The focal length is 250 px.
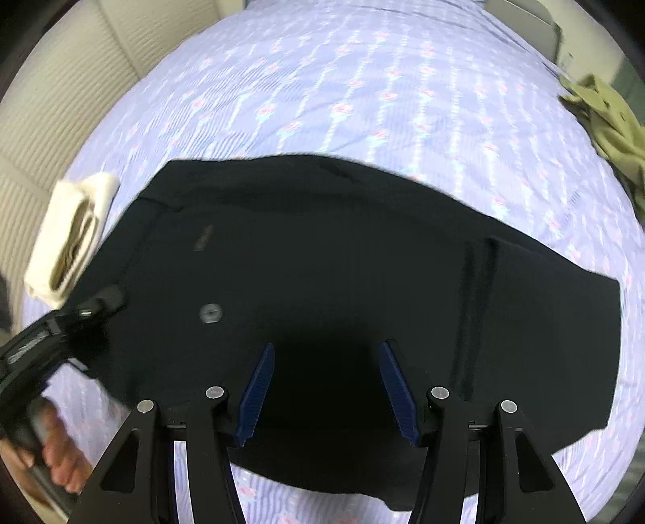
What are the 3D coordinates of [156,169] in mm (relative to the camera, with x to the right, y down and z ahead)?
(-251, -161, 281)

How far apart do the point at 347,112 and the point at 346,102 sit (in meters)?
0.026

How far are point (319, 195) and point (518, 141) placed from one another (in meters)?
0.335

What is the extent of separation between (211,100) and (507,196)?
0.465m

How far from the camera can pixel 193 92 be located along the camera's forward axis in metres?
0.326

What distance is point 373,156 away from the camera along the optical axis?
0.816ft

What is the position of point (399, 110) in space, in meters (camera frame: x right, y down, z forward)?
(0.099, -0.224, 0.269)

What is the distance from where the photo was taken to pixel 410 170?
0.797ft

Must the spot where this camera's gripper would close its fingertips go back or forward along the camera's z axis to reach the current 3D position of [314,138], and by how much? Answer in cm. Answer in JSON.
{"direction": "forward", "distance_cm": 13.1}

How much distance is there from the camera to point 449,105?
0.892 feet

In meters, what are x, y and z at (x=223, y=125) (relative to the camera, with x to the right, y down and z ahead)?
(-0.145, -0.217, 0.285)

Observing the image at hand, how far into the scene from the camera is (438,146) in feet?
0.826

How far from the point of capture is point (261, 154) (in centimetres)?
26.2

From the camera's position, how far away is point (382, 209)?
0.217 metres

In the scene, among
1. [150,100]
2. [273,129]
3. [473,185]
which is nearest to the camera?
[473,185]

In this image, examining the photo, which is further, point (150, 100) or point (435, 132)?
point (150, 100)

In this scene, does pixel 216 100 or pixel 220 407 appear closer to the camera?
pixel 220 407

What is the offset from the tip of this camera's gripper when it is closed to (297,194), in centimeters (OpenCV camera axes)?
(-2.7, -11.3, 9.1)

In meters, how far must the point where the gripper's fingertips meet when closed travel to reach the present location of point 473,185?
0.246

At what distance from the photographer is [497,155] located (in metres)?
0.248

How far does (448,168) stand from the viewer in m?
0.243

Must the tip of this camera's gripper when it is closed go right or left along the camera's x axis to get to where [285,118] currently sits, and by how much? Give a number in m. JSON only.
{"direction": "left", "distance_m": 0.053}

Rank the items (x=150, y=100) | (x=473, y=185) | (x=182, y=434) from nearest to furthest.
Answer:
(x=182, y=434), (x=473, y=185), (x=150, y=100)

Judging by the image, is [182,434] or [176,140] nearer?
[182,434]

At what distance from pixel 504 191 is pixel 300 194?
0.243 meters

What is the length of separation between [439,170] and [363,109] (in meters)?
0.130

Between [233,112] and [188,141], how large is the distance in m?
0.078
